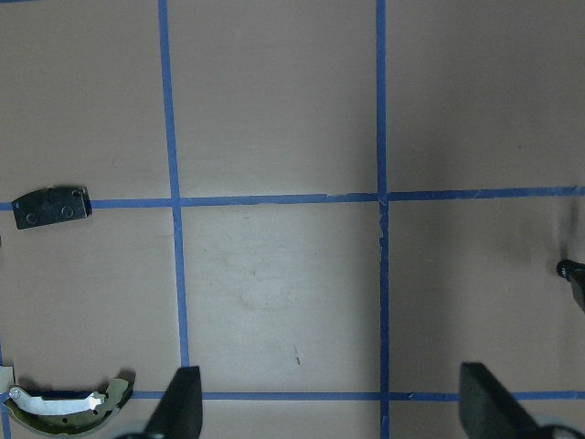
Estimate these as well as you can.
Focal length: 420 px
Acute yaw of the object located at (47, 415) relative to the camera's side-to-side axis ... 6 degrees
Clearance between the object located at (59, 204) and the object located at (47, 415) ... 19.1 cm
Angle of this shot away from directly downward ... 7 degrees
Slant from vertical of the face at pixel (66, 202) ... 87 degrees
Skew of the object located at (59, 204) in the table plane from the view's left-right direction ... 10 degrees
